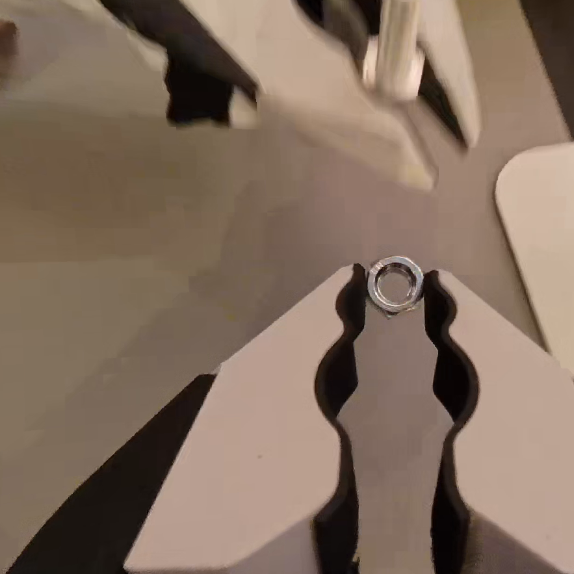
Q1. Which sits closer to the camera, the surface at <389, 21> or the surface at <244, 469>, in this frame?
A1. The surface at <244, 469>.

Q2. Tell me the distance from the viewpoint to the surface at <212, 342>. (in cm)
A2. 26.1 cm.

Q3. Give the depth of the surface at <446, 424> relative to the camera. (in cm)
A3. 23.4 cm.

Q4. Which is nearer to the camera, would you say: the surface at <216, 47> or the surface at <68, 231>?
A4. The surface at <216, 47>.

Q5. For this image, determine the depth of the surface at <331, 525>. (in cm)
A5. 6.8 cm.

